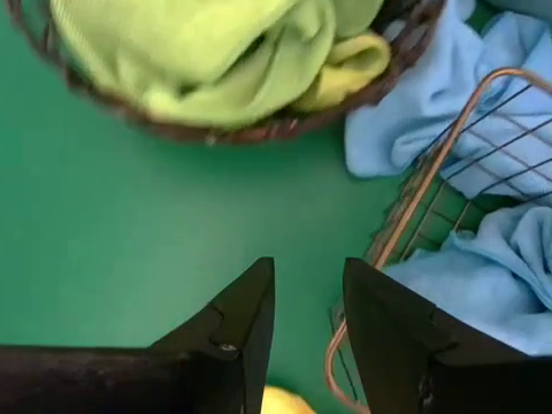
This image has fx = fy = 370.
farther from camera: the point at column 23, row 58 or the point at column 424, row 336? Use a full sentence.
Between the point at column 23, row 58 and the point at column 424, row 336, the one lying at greater depth is the point at column 23, row 58.
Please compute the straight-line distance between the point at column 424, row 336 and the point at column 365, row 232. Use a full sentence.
In the real scene, the point at column 424, row 336 and the point at column 365, row 232 are separated by 28.6 cm, point to point.
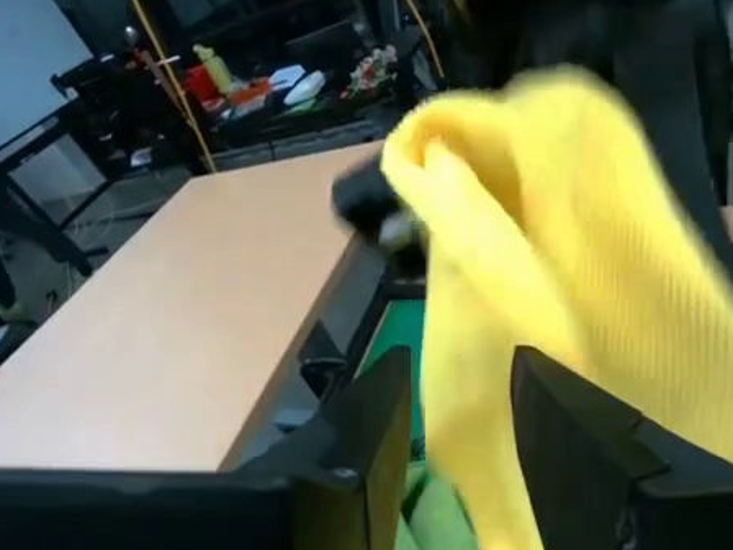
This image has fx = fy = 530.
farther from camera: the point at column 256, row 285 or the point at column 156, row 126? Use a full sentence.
Between the point at column 256, row 285 and the point at column 156, row 126, the one lying at greater depth is the point at column 156, row 126.
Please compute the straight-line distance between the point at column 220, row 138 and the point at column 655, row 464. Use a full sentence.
In the real scene, the point at column 220, row 138 and the point at column 655, row 464 are separated by 251.6 cm, point to point.
